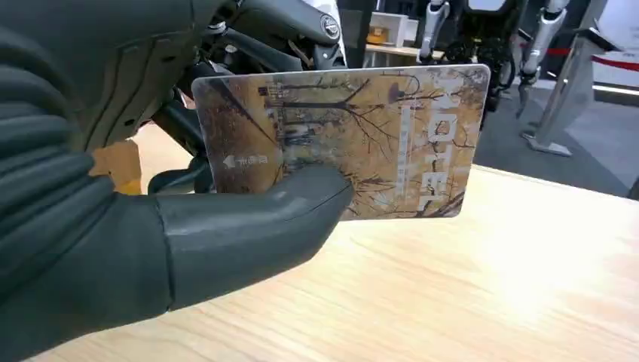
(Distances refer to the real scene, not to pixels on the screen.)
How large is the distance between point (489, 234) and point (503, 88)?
1726 mm

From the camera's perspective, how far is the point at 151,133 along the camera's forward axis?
0.48 metres

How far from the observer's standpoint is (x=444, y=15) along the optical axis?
182.7cm

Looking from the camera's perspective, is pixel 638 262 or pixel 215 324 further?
pixel 638 262

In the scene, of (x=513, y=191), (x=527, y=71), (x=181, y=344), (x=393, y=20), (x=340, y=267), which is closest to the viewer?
(x=181, y=344)

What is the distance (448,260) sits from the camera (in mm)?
294

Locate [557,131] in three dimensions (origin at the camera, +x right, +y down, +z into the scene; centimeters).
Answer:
(210.2, -45.4, 284.9)

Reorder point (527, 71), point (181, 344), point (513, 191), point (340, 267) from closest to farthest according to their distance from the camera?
point (181, 344) → point (340, 267) → point (513, 191) → point (527, 71)

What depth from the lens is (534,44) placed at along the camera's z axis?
1577 mm

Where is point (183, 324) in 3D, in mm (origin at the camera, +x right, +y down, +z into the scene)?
(-84, 89, 205)

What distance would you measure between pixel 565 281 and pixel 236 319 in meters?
0.28

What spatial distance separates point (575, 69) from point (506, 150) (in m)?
0.79

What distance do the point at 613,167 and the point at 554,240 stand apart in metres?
2.96

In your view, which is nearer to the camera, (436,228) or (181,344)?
(181,344)

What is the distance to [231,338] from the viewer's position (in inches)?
7.87

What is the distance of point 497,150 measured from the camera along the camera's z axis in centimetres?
274.7

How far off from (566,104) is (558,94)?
119 millimetres

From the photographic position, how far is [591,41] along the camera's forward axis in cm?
245.5

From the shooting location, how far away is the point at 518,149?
9.209ft

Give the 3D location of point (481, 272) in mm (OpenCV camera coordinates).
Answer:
(143, 78, 284)

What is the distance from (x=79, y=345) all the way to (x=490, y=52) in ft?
6.44

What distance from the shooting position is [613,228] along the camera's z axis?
375 millimetres
